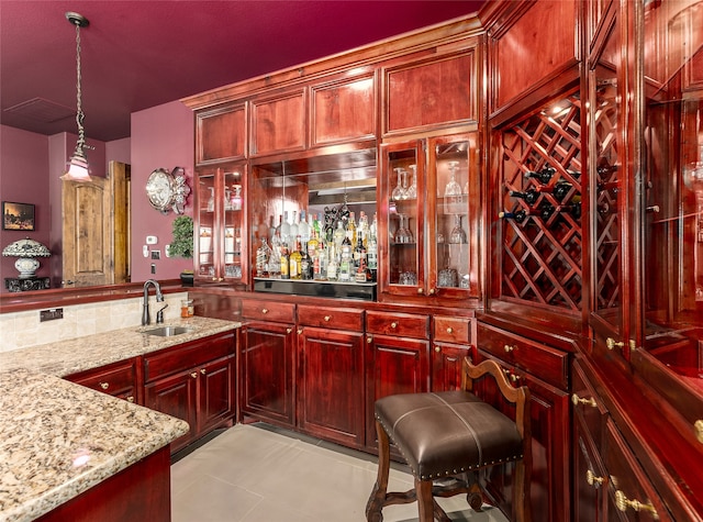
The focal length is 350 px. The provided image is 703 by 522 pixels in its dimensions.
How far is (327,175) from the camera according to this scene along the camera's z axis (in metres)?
2.84

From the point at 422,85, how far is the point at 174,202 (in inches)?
97.0

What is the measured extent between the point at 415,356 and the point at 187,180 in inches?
102

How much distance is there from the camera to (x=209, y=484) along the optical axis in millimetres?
2043

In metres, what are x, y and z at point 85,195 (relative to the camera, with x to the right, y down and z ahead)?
(-3.34, -0.83, 4.43)

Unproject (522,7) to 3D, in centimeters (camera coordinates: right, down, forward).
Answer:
(80, -118, 165)

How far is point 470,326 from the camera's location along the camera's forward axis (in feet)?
6.48

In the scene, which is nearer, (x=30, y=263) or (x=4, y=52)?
(x=4, y=52)

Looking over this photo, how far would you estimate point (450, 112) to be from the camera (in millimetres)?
2047

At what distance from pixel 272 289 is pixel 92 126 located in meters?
3.39

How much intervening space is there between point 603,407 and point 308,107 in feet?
7.74

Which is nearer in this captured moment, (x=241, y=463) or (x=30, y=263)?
(x=241, y=463)

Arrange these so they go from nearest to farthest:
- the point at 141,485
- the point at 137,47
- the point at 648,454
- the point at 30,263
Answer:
1. the point at 648,454
2. the point at 141,485
3. the point at 137,47
4. the point at 30,263

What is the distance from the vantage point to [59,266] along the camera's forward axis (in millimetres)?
4672

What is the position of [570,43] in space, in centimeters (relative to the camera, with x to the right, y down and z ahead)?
(84, -83, 136)

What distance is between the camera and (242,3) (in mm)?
2045

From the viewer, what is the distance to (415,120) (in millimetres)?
2146

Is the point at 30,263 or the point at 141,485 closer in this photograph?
the point at 141,485

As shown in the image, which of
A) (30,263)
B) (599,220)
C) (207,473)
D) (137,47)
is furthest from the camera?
(30,263)

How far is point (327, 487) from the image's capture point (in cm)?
202

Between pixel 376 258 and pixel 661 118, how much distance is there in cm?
175

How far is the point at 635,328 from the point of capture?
0.83 meters

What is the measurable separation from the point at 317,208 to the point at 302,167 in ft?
1.12
